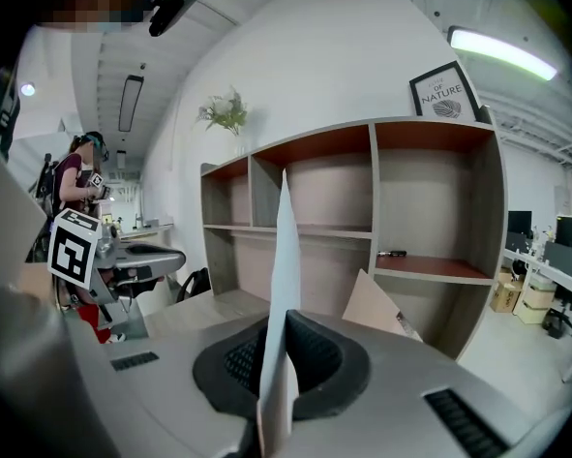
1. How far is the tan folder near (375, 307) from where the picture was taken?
about 8.0 inches
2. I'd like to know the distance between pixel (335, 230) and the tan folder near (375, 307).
about 6.3 inches
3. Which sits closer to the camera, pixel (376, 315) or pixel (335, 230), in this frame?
pixel (376, 315)
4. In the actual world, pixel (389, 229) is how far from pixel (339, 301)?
about 10.4 inches
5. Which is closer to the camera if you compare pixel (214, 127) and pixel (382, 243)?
pixel (382, 243)
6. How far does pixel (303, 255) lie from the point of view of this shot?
about 18.6 inches
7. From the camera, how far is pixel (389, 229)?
about 13.2 inches
